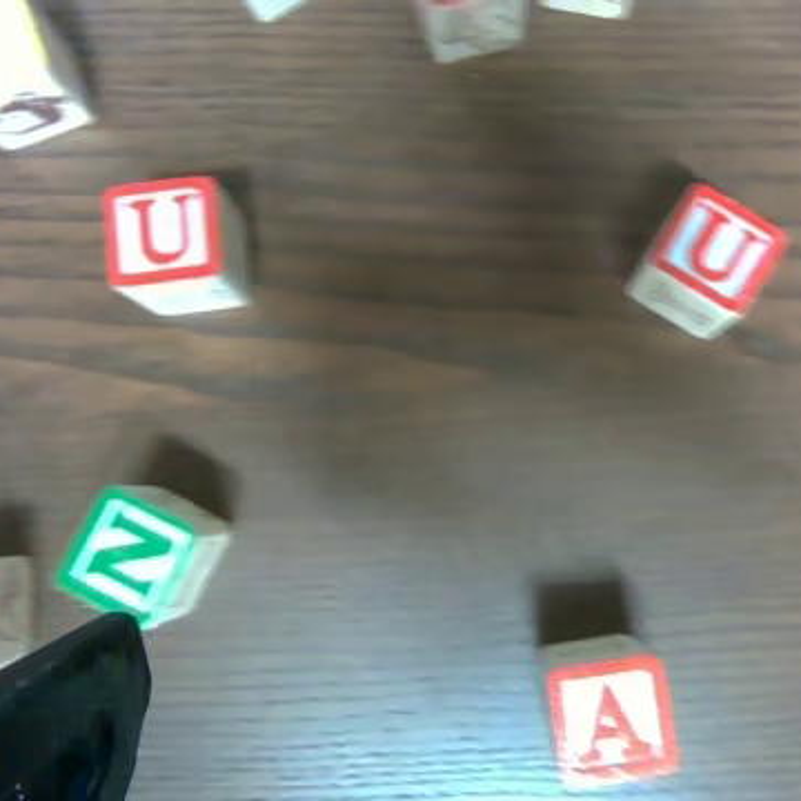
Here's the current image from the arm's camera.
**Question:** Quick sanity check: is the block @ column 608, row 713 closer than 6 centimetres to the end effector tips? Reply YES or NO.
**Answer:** NO

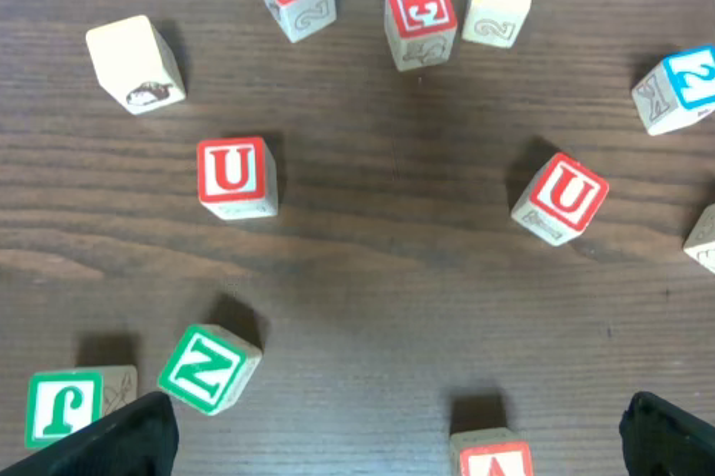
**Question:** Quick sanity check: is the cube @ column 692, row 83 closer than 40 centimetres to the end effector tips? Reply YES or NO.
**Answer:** YES

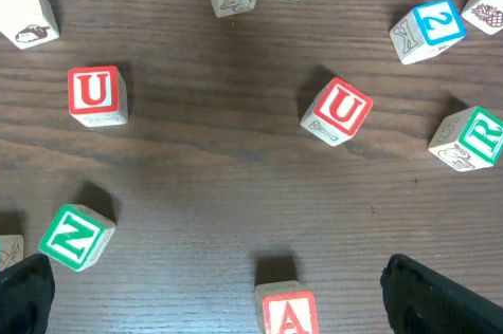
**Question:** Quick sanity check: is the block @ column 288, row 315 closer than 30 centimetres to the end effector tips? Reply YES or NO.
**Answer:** YES

